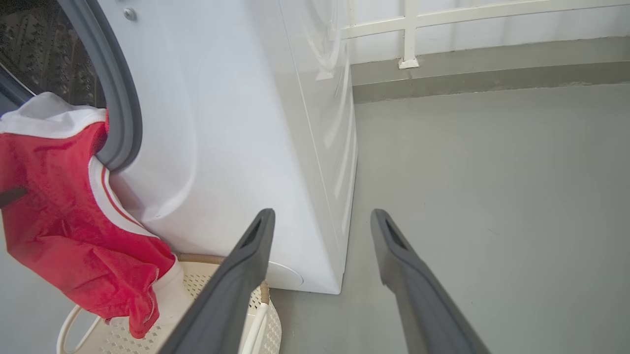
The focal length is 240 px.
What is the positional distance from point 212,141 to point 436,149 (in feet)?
2.120

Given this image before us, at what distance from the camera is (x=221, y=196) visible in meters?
0.272

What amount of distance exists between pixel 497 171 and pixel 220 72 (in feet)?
2.154

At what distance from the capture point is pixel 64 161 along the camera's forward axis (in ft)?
0.960

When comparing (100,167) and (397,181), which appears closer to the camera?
(100,167)

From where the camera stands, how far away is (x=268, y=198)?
0.260 metres

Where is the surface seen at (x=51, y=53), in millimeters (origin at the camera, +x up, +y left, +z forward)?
(287, 518, 441)

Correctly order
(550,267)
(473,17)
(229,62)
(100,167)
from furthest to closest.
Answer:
(473,17), (550,267), (100,167), (229,62)

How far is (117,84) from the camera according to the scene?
20.9cm

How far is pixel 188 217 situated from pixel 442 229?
47.1 cm

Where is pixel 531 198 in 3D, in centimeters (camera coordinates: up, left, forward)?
(-0.1, -46.7, 50.4)

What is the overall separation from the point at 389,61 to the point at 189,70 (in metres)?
1.104

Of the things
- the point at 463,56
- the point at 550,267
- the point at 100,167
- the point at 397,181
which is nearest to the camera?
the point at 100,167

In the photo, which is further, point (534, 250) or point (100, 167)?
point (534, 250)

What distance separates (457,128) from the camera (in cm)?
73.6

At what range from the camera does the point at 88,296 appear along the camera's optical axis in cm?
31.5

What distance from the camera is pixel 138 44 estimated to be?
7.18 inches

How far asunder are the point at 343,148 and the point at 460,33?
945mm

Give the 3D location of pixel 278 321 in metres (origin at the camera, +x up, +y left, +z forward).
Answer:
(-0.195, 0.057, 0.380)

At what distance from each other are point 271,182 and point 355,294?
0.995ft

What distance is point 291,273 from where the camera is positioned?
383 millimetres

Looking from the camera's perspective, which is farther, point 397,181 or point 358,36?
point 358,36

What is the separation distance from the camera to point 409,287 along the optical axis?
0.069m
